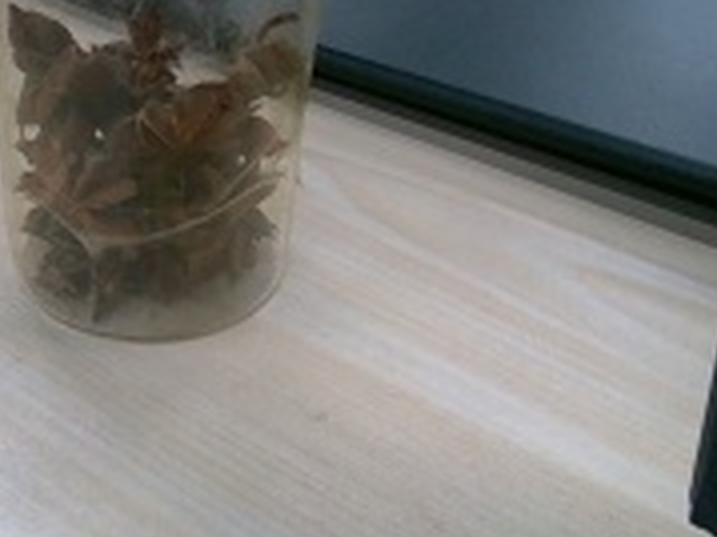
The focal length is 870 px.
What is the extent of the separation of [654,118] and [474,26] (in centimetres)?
7.6

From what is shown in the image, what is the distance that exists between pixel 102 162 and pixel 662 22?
25.7cm

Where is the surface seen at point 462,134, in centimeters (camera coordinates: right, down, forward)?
(3.0, -4.1, 27.6)

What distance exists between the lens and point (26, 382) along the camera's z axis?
16.7cm

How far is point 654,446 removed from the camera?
0.595ft

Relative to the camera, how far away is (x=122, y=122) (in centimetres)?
15.4

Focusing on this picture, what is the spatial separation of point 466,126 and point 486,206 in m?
0.038

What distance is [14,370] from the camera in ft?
0.555

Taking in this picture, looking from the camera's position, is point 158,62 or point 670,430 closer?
point 158,62

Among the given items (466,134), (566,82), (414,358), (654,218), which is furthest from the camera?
(566,82)

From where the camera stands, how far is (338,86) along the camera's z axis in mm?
286

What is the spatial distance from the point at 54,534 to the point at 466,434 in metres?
0.081

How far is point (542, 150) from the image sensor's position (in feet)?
0.876

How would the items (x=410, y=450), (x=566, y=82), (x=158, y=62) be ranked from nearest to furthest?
(x=158, y=62), (x=410, y=450), (x=566, y=82)

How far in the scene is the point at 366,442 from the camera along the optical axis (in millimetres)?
170

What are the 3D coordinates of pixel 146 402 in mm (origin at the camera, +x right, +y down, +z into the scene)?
(-42, 27, 168)

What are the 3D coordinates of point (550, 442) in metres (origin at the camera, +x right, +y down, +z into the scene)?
(0.037, 0.034, 0.178)

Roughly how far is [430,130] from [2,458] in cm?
16.9

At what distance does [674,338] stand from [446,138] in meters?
0.095

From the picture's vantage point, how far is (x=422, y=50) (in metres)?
0.305

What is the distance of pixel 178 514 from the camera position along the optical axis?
14.9 cm

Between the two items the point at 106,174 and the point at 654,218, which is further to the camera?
the point at 654,218

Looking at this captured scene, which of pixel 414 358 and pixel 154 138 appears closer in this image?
pixel 154 138
